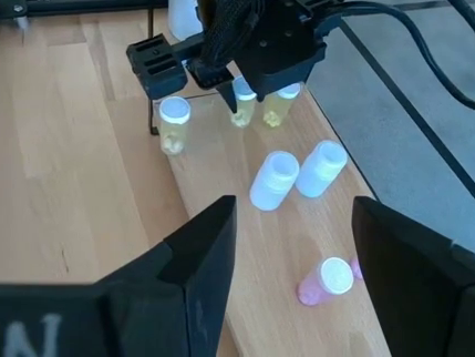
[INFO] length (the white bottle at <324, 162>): 64 millimeters
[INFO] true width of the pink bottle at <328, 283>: 24 millimeters
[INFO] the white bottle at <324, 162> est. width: 33 millimeters
